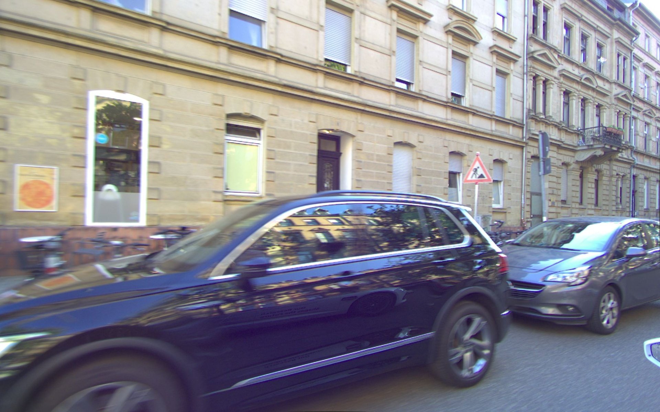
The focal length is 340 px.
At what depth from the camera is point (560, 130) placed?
58.6ft

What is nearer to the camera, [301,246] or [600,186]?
[301,246]

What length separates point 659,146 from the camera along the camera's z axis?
2602 cm

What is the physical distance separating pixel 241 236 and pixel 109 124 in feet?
35.1

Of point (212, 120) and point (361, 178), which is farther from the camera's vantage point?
point (361, 178)

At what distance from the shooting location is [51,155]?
22.6 ft

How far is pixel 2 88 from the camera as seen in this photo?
6479 millimetres

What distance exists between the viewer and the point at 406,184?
12369mm

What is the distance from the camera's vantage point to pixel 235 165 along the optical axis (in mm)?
9126

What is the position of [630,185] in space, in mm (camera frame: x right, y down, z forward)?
(20607, -1549, 23394)

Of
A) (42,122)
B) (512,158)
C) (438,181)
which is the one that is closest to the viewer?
(42,122)

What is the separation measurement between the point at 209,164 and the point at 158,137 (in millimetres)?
1254

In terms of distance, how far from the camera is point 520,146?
1579 centimetres

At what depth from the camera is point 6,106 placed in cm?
650

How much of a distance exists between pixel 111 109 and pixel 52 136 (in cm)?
285

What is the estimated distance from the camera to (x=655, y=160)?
25616 mm

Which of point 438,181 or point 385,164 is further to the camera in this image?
point 438,181

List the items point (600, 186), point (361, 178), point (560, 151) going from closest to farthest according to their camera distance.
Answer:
point (361, 178) → point (560, 151) → point (600, 186)

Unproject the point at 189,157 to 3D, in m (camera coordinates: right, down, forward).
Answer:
(-3.49, -1.20, 8.24)

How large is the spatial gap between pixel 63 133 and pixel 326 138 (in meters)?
7.12

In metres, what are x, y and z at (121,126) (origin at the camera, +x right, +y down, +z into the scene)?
(-6.62, -2.48, 10.60)

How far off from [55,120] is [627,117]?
102 feet

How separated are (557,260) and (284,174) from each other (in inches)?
270
